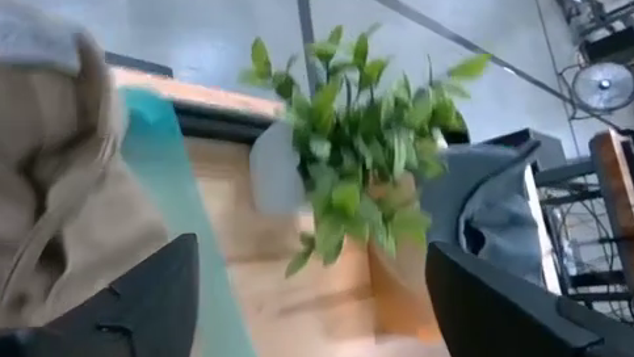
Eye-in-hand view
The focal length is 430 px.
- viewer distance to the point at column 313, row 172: 26.1 centimetres
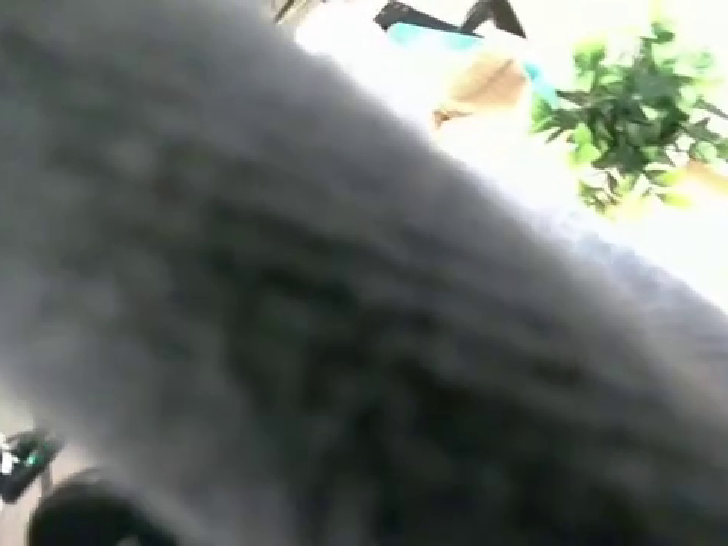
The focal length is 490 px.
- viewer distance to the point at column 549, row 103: 39.4 centimetres
